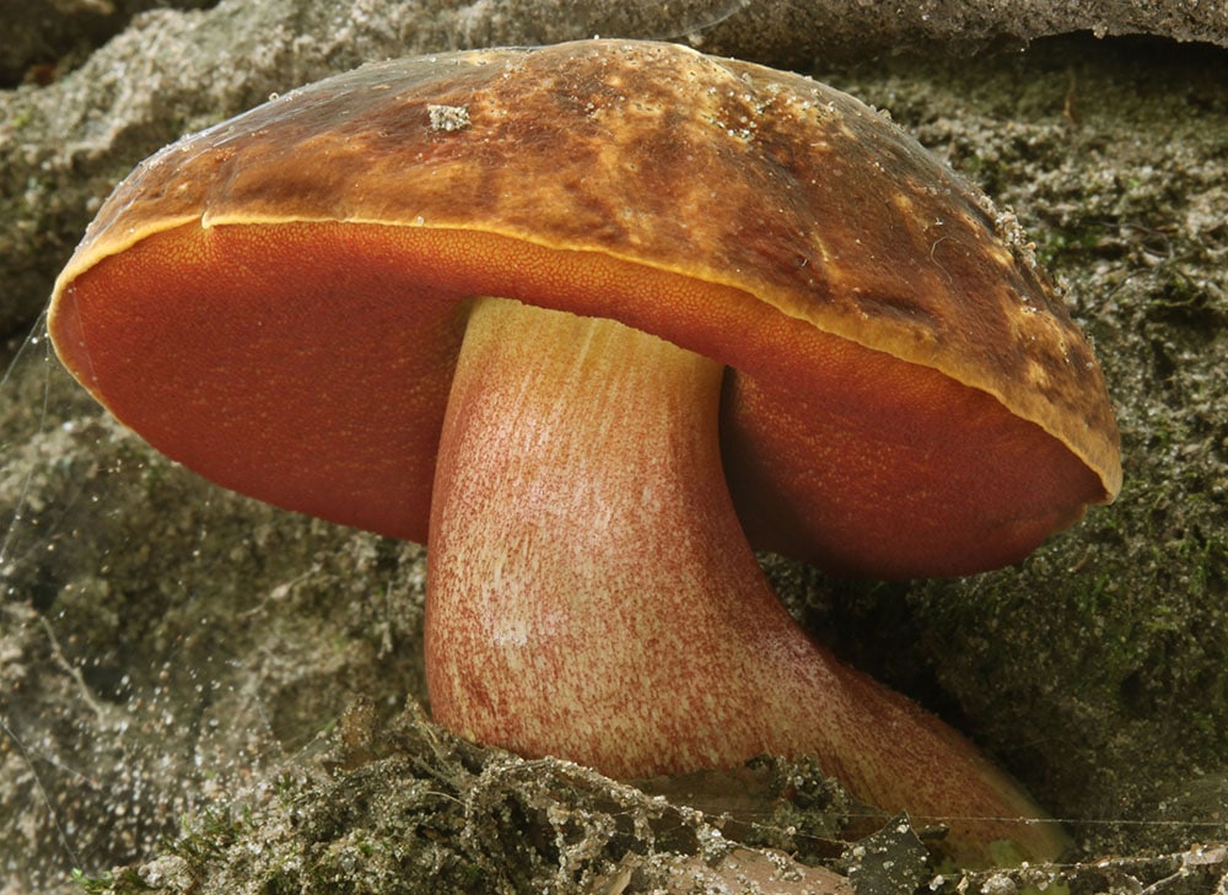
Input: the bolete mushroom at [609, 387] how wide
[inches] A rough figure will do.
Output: 4 inches
